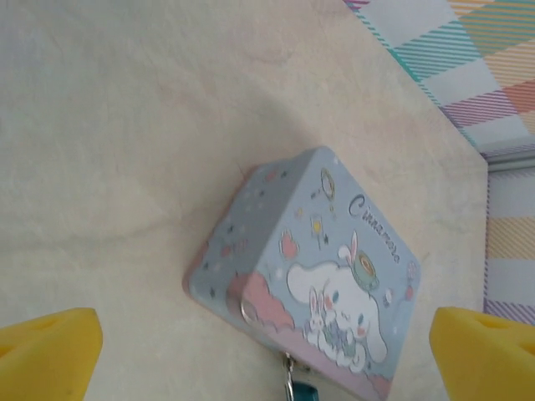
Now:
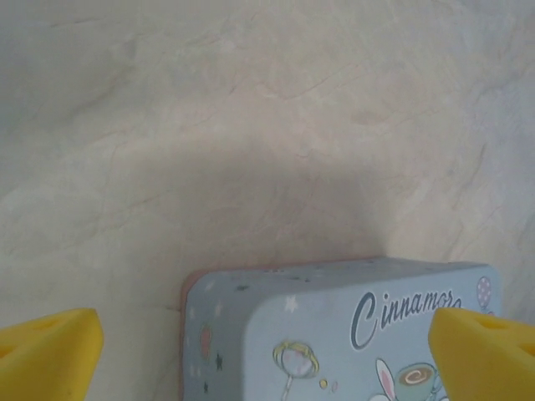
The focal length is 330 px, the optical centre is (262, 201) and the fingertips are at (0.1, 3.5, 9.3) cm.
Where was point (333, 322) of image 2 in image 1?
[345, 188]
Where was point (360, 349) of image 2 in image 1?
[350, 215]
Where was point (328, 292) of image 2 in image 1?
[349, 173]
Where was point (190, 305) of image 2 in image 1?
[257, 170]
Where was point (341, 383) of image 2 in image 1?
[337, 219]
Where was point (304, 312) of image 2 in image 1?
[338, 169]
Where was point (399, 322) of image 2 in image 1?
[369, 226]
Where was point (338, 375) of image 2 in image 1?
[337, 214]
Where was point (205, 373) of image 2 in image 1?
[264, 187]
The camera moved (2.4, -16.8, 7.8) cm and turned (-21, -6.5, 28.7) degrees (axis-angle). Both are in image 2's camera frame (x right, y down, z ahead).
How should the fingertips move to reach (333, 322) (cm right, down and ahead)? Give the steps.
Match in image 1: (345, 188)
Lens distortion: small
With the camera's turn undone = (345, 188) rotated by (21, 6.5, -28.7) degrees = (345, 5)
Disparity in y = 5 - 322 = -317 px
Pixels from centre = 5 - 201 = -196 px
Depth = (focal length * move down - pixels from centre * move ahead) / disparity = (330 * (-16.8) - (-196) * 7.8) / (-317) = (-5544 - (-1528.8)) / (-317) = -4015.2 / (-317) = 12.7 cm
Right of the camera = (x - centre x) * depth / focal length = (333 - 262) * 12.7 / 330 = 2.7 cm
Down from the camera = (y - centre y) * depth / focal length = (322 - 201) * 12.7 / 330 = 4.7 cm
From the fingertips = (right, down, depth) - fingertips = (2.7, 4.7, 12.7) - (0.1, 3.5, 9.3) = (2.6, 1.2, 3.4) cm
Is that point where the fingertips would close? no
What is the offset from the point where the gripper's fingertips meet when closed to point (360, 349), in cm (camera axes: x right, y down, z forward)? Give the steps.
Match in image 1: (350, 215)
Lens distortion: small
With the camera's turn undone = (350, 215) rotated by (21, 6.5, -28.7) degrees = (362, 32)
Disparity in y = 32 - 349 = -317 px
Pixels from centre = 32 - 201 = -169 px
Depth = (focal length * move down - pixels from centre * move ahead) / disparity = (330 * (-16.8) - (-169) * 7.8) / (-317) = (-5544 - (-1318.2)) / (-317) = -4225.8 / (-317) = 13.3 cm
Right of the camera = (x - centre x) * depth / focal length = (360 - 262) * 13.3 / 330 = 3.9 cm
Down from the camera = (y - centre y) * depth / focal length = (349 - 201) * 13.3 / 330 = 6.0 cm
From the fingertips = (right, down, depth) - fingertips = (3.9, 6.0, 13.3) - (0.1, 3.5, 9.3) = (3.8, 2.5, 4.0) cm
Is that point where the fingertips would close? no
